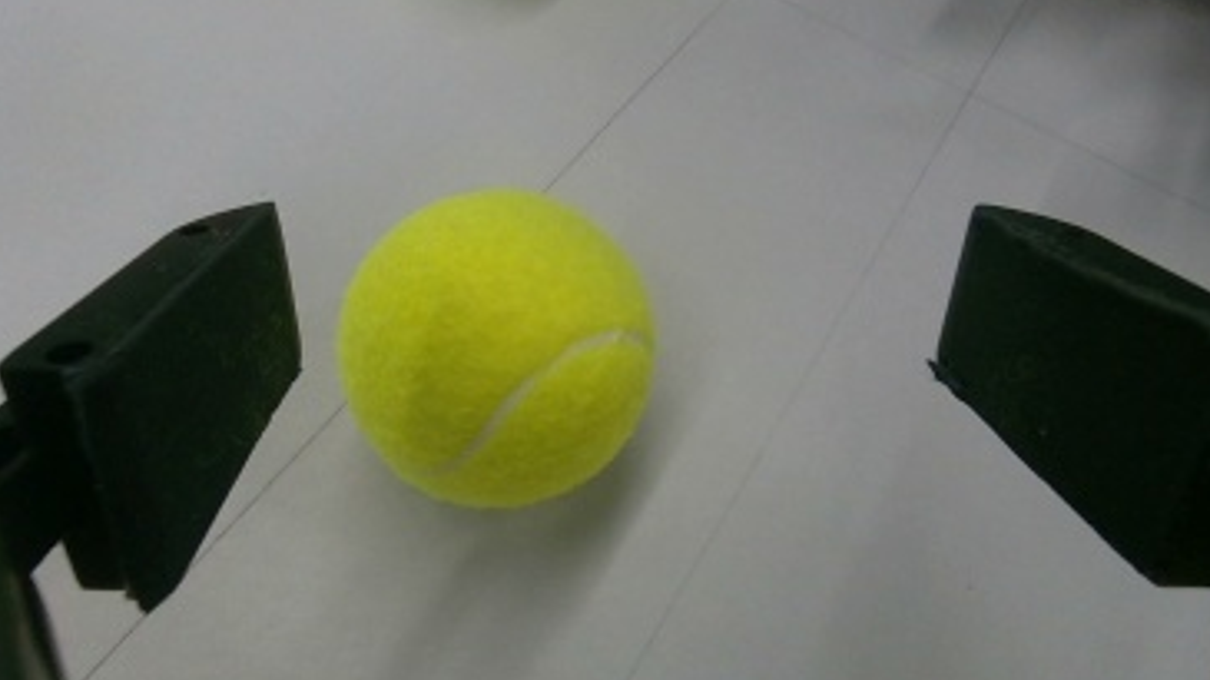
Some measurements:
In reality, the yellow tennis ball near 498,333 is 6.0cm wide.
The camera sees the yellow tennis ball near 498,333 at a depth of 12.5cm.
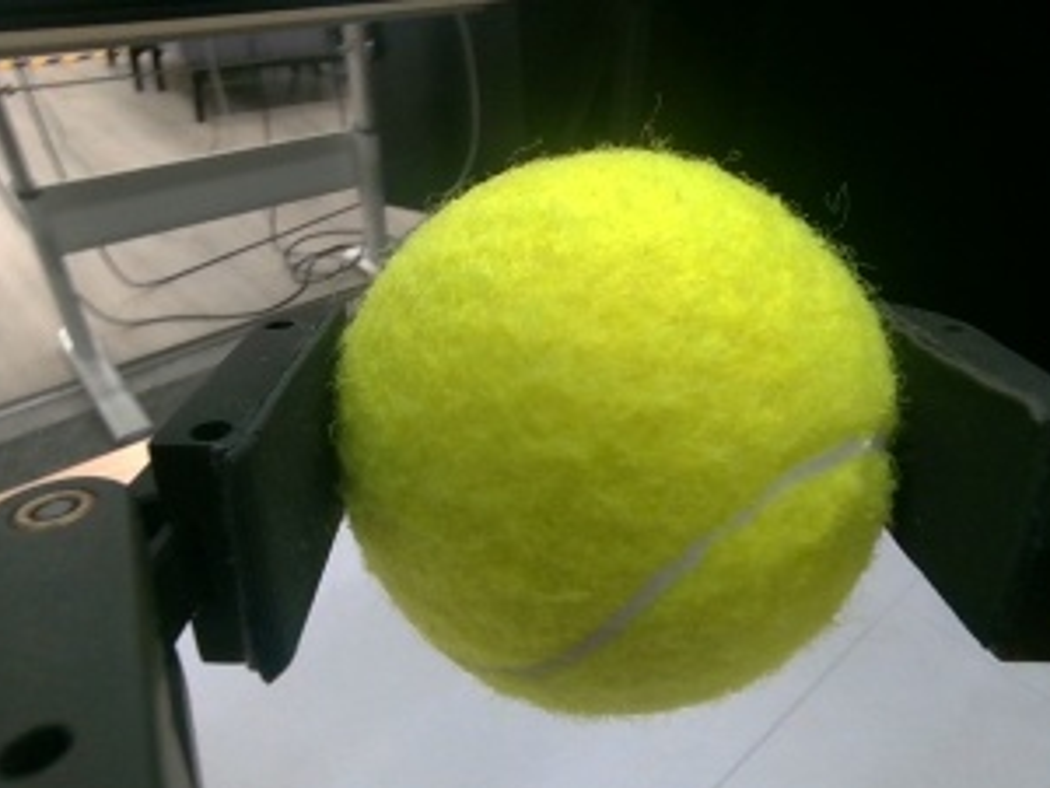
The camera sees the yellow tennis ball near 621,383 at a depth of 7.7cm.
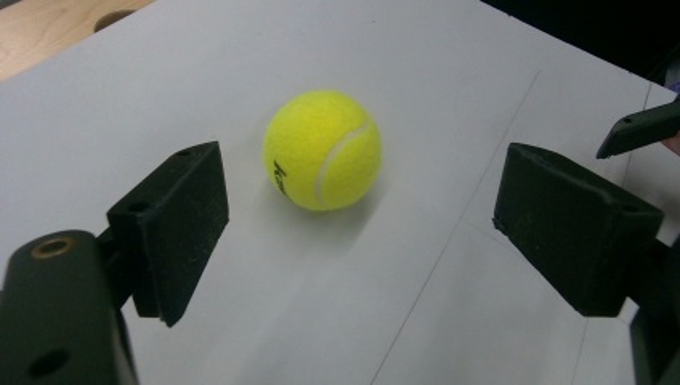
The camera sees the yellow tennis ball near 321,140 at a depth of 16.8cm.
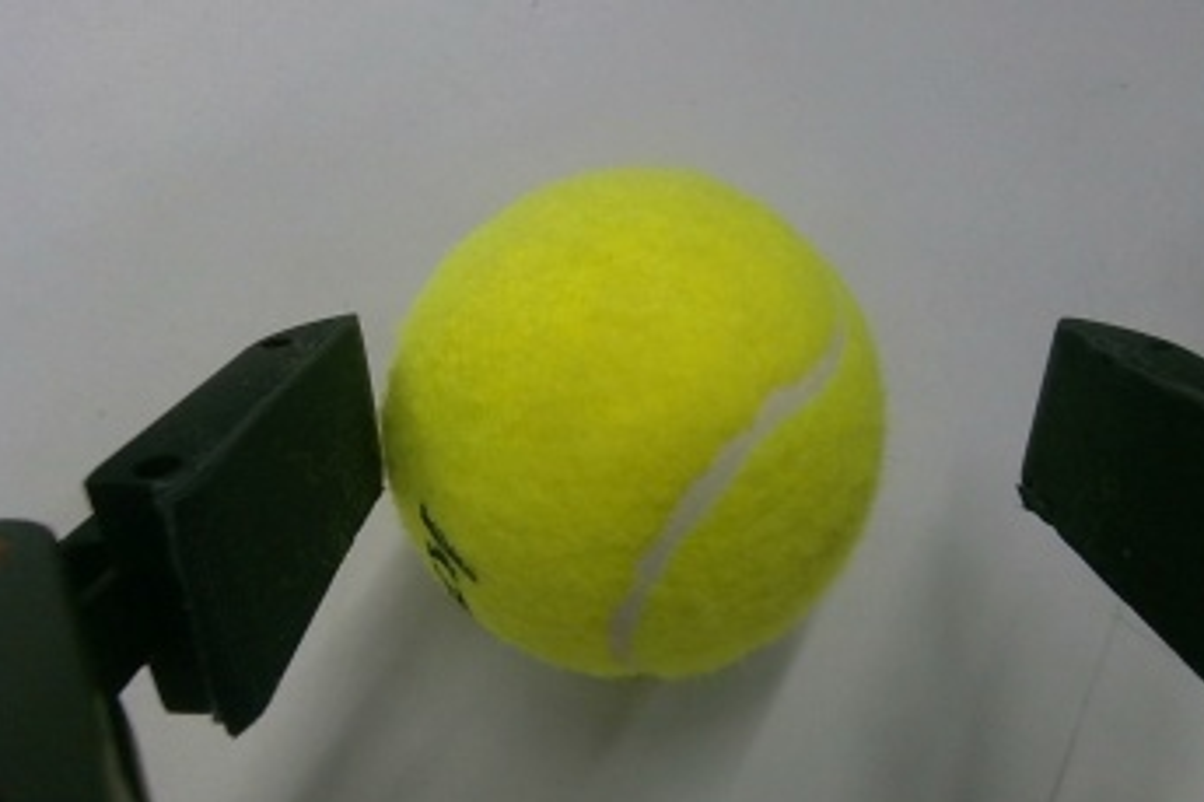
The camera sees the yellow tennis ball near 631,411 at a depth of 7.4cm.
